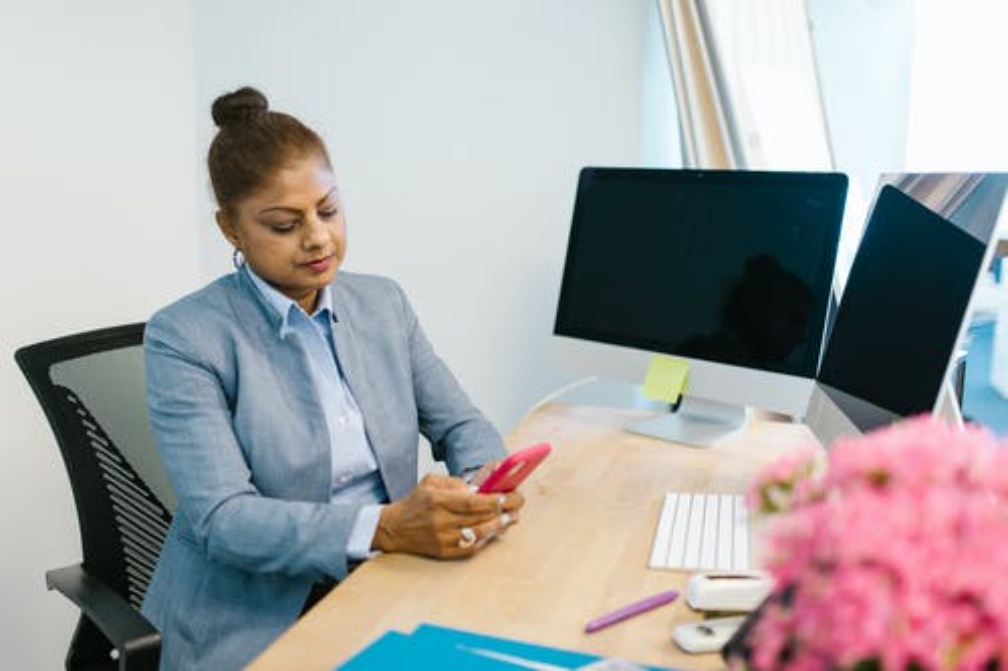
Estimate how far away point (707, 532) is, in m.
1.261
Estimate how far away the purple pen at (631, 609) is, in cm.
102.8
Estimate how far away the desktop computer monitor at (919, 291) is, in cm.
122.6
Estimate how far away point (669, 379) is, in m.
1.725
